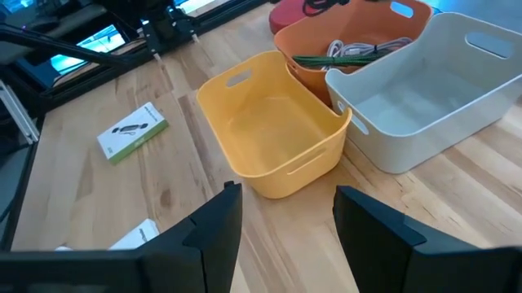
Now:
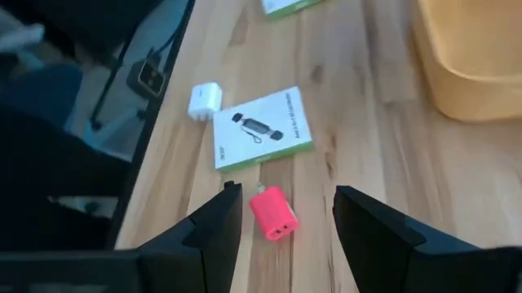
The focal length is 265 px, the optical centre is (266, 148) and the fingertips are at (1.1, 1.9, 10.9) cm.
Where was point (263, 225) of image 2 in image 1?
out of view
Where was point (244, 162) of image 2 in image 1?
out of view
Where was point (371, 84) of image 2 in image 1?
[211, 191]
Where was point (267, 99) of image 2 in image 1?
[125, 240]
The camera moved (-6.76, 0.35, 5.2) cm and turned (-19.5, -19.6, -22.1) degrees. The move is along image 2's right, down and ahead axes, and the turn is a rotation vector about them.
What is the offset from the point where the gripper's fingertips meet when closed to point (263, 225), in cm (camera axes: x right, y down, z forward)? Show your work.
Same point in image 1: out of view, so can't triangulate
Depth by eye ≈ 24.2 cm
Right of the camera = (x − centre x) × depth / focal length = (263 − 266) × 24.2 / 265 = -0.3 cm
Down from the camera = (y − centre y) × depth / focal length = (225 − 148) × 24.2 / 265 = 7.0 cm
From the fingertips = (right, down, depth) − fingertips = (-0.3, 7.0, 24.2) − (1.1, 1.9, 10.9) = (-1.4, 5.1, 13.3) cm
Between the fingers? no
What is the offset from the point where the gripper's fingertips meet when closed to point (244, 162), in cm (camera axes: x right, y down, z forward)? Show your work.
Same point in image 1: out of view, so can't triangulate
Depth by eye ≈ 30.4 cm
Right of the camera = (x − centre x) × depth / focal length = (244 − 266) × 30.4 / 265 = -2.5 cm
Down from the camera = (y − centre y) × depth / focal length = (162 − 148) × 30.4 / 265 = 1.6 cm
From the fingertips = (right, down, depth) − fingertips = (-2.5, 1.6, 30.4) − (1.1, 1.9, 10.9) = (-3.6, -0.3, 19.5) cm
Between the fingers? no
